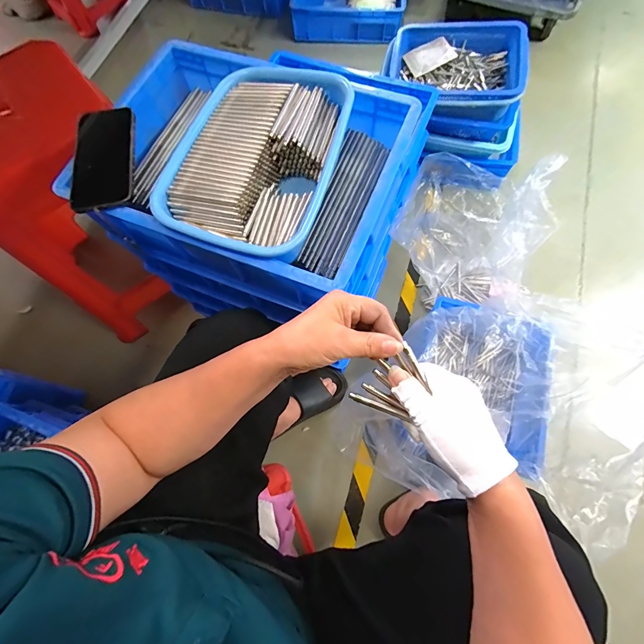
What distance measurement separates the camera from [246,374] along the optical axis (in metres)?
0.312

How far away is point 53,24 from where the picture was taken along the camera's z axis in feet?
4.839

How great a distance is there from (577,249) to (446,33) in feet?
2.194

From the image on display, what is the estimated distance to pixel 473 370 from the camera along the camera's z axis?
651 mm

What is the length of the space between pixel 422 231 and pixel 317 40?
0.985 meters

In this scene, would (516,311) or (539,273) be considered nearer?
(516,311)

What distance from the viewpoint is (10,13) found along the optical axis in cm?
145.3

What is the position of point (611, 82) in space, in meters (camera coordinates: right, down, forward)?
(0.971, -0.804, 1.122)

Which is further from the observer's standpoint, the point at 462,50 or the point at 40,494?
the point at 462,50

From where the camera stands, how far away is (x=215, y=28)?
4.425 feet

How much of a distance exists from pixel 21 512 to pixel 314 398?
57.2cm

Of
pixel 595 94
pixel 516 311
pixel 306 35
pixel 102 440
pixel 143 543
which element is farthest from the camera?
pixel 306 35

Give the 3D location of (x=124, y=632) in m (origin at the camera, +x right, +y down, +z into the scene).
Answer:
(-0.105, 0.165, 0.176)

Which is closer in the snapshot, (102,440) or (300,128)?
(102,440)

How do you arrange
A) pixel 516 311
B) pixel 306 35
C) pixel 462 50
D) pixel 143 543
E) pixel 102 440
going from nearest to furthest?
pixel 143 543, pixel 102 440, pixel 516 311, pixel 462 50, pixel 306 35

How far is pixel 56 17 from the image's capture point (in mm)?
1472

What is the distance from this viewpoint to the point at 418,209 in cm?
90.6

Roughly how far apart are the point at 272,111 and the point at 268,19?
1302 mm

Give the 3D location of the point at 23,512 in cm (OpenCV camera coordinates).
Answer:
(-18.4, 11.7, 20.5)

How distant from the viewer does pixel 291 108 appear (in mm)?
463

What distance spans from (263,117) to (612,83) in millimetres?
1346

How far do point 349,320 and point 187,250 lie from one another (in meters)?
0.300

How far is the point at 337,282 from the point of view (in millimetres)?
369
